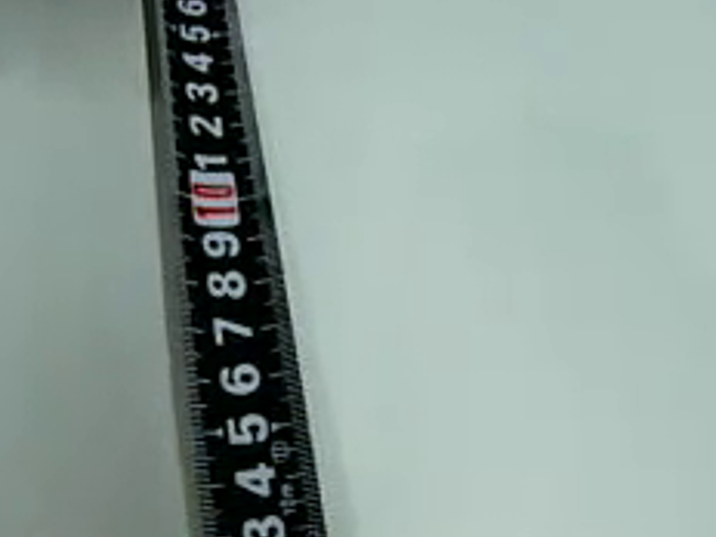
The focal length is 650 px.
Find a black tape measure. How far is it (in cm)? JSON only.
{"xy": [254, 473], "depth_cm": 11.2}
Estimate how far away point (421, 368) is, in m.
0.138
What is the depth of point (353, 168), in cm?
15.1
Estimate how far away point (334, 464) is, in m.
0.133
